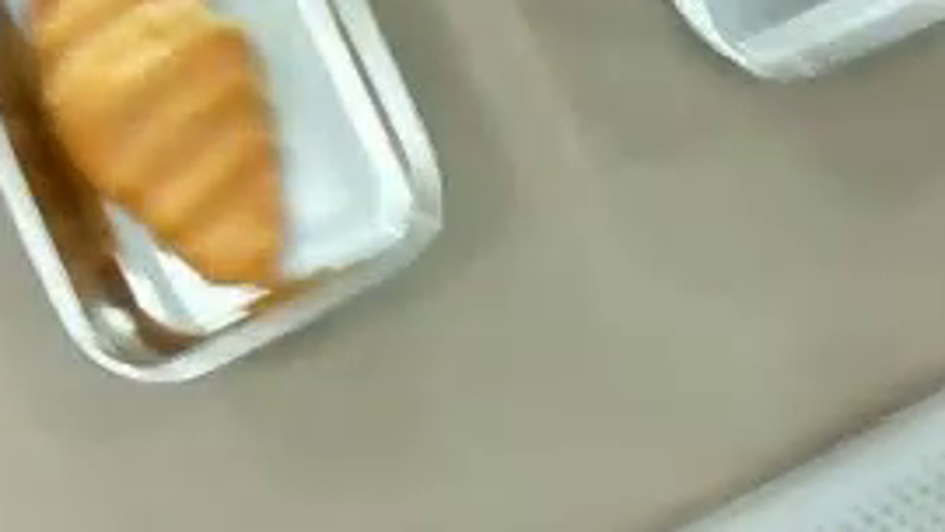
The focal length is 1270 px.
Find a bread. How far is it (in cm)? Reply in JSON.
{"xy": [155, 99], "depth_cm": 40.0}
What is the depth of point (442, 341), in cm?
45.2
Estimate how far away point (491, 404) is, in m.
0.453
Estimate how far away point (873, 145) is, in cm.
46.1
